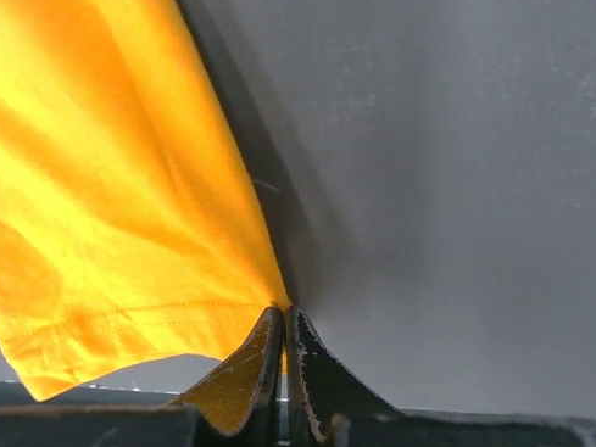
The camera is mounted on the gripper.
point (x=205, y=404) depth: 7.4cm
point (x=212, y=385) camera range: 8.4cm
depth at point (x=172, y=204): 16.0cm
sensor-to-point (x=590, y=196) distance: 13.4cm
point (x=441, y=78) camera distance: 13.6cm
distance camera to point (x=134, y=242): 17.2cm
